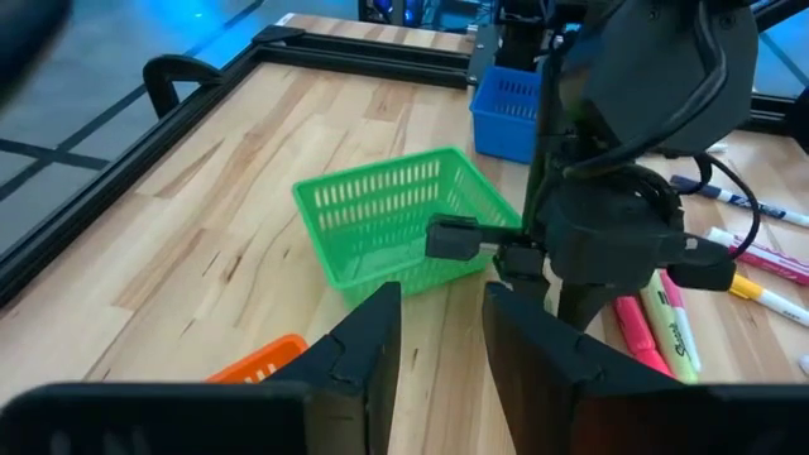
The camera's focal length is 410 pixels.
Operator: how far left-right is the blue bin at x=507, y=137 relative to the hand
(Unit: cm) Digits only. Positive means left.
Robot: -9.4
Operator: lateral/vertical alignment correction for the yellow-green Sharpie marker at x=661, y=316
(Unit: cm) Digits only. Positive means left and down.
Robot: [-18.0, +10.8]
Operator: What move in the plane normal to the approach direction makes the tool tip face the pink marker at x=633, y=324 head-on (cm)? Digits only. Positive means left and down.
Robot: [-15.7, +11.1]
Operator: How far must I push the gripper forward so the fingertips line up with the blue bin at x=507, y=137 (cm)? Digits only.
Robot: 34.1
Operator: how far forward along the gripper's pointing direction is the green bin at x=369, y=204 relative to the finger tips
(Unit: cm) Digits only.
Robot: 22.5
Operator: The gripper needs to line up with the green bin at x=369, y=204; what side-to-side move does that take (cm)? Digits only. Count left as positive.
Robot: +4.1
